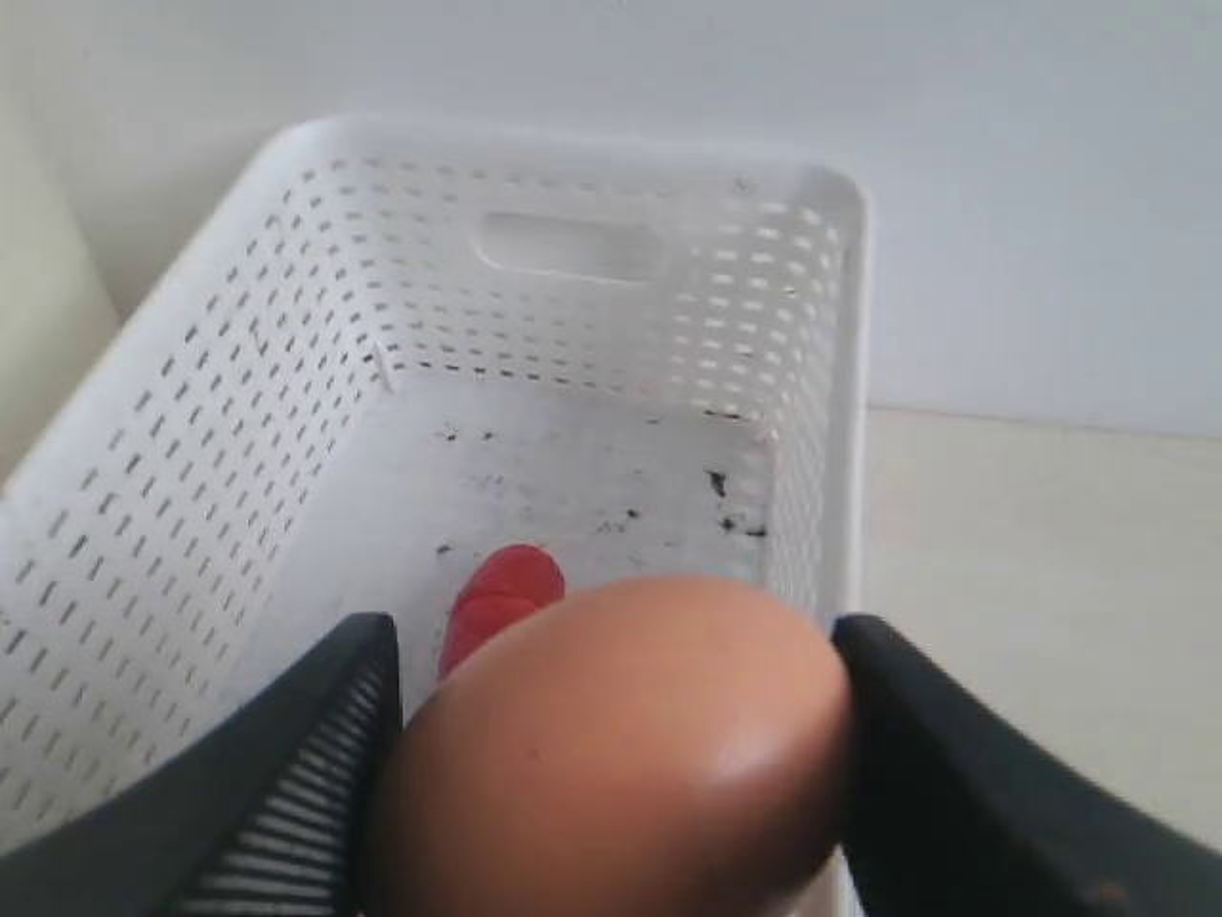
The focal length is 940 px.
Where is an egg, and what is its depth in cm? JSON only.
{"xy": [634, 755], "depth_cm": 8.7}
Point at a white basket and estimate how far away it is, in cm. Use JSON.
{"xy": [430, 348], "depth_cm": 28.4}
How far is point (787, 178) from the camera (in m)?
0.22
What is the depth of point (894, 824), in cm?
9.6
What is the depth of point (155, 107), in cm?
24.6
